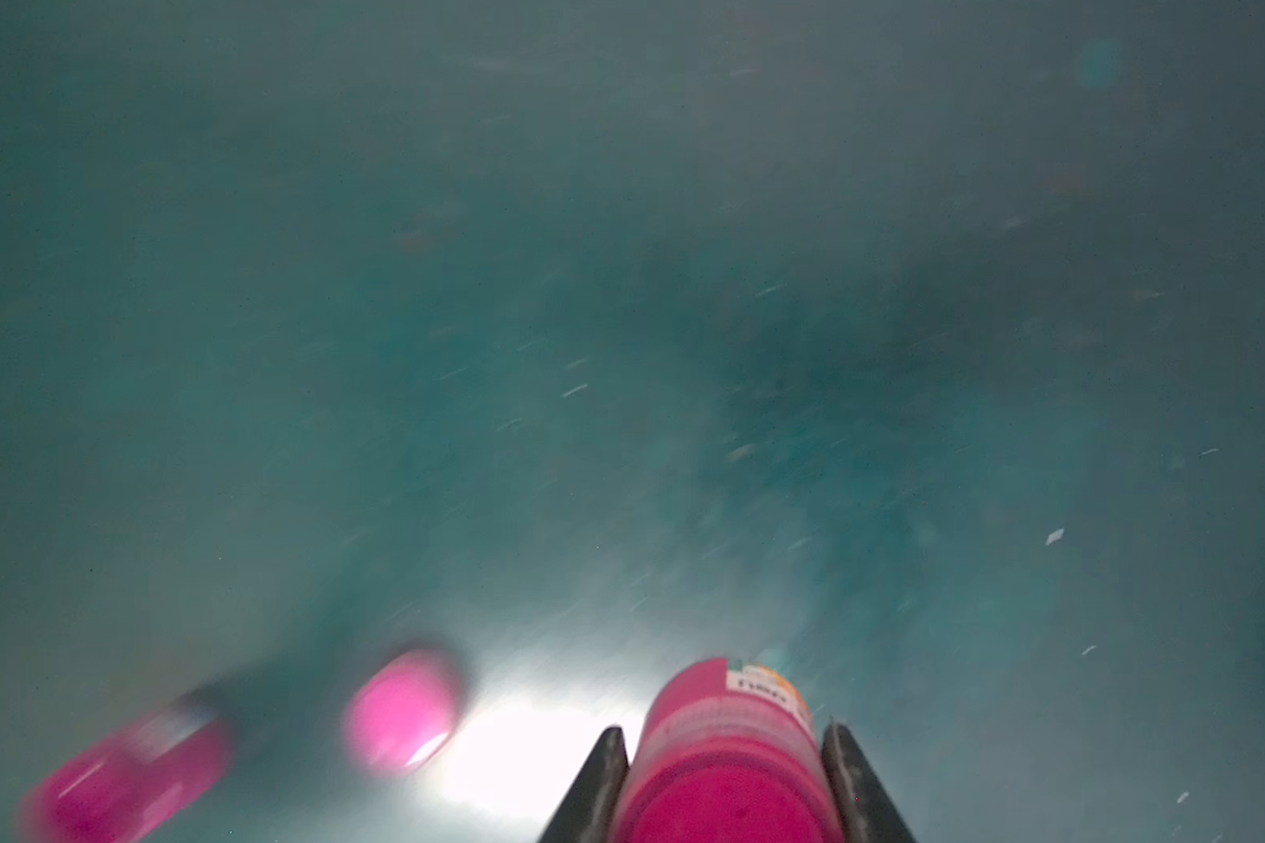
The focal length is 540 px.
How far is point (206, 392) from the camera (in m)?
0.20
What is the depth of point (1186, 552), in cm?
18.7
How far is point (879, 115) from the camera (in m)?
0.18
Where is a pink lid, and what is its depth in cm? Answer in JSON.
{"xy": [402, 714], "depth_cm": 18.6}
